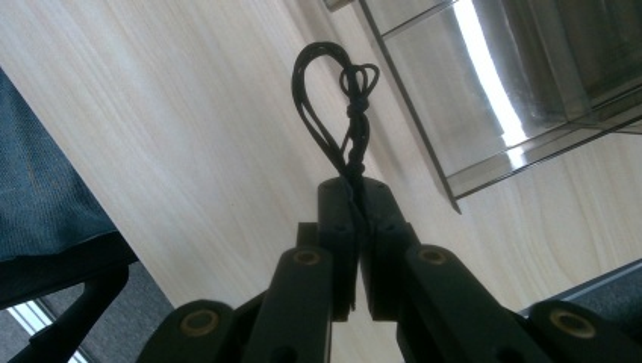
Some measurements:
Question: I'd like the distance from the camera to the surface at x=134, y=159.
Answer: 19.2 cm

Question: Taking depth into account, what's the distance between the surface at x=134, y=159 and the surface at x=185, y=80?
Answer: 5.6 cm

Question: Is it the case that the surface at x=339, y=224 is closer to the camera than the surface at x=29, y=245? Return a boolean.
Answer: True

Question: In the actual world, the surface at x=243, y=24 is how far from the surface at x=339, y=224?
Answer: 14.2 cm

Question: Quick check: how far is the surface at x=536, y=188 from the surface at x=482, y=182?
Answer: 3.2 cm

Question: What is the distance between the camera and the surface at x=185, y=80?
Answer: 18.2 cm

